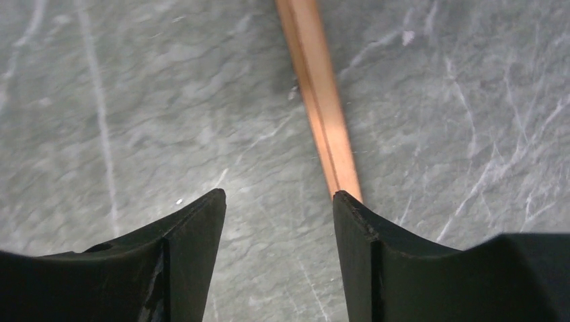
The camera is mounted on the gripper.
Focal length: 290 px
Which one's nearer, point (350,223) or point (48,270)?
point (48,270)
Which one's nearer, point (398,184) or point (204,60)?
point (204,60)
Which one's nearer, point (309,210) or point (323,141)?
point (323,141)
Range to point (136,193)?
21.8 cm
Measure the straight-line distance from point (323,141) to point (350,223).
10.9 cm
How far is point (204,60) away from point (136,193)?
11.2 cm
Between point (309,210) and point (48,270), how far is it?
20.3 cm
